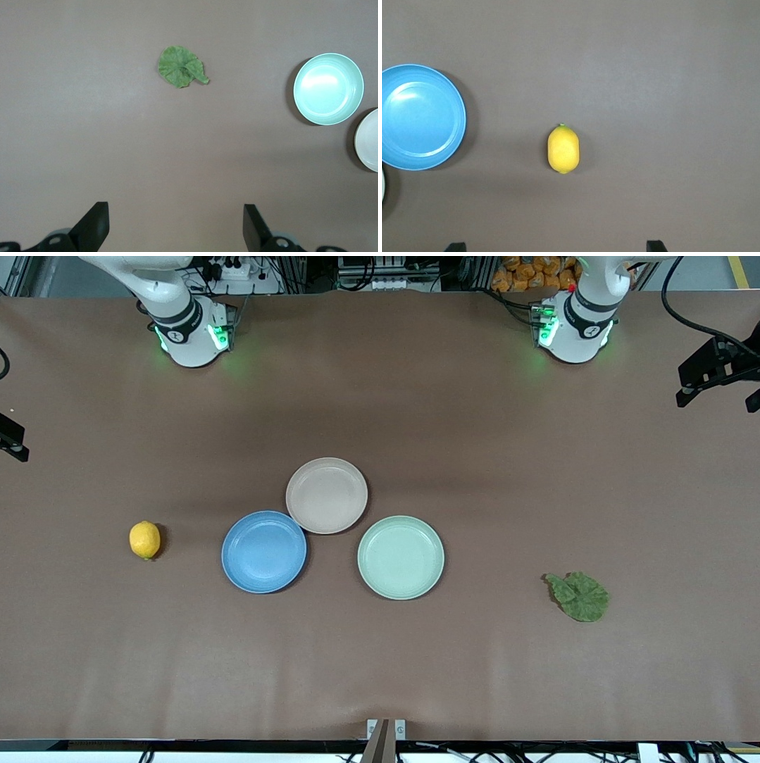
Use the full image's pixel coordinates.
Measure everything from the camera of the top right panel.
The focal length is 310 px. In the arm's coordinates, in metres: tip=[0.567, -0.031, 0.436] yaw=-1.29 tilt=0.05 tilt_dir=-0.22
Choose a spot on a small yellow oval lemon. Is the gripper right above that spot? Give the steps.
Small yellow oval lemon: pixel (564, 149)
Going straight down, the gripper lands at: (564, 152)
Offset right in the image ~ 0.000 m
Offset up in the image ~ 0.007 m
Image right, in the arm's axes = (cos(yaw), sin(yaw)) = (cos(-1.29), sin(-1.29)) = (0.277, -0.961)
Image up, in the arm's axes = (-sin(yaw), cos(yaw)) = (0.961, 0.277)
Move = offset right * image right + offset up * image up = 0.000 * (0.277, -0.961) + 0.007 * (0.961, 0.277) = (0.007, 0.002) m
Target = tip + move = (0.567, -0.031) + (0.007, 0.002) = (0.574, -0.029) m
Distance to move = sqrt(0.007**2 + 0.002**2) = 0.007 m
Lined up (within 0.02 m)? 0.007 < 0.02, so yes
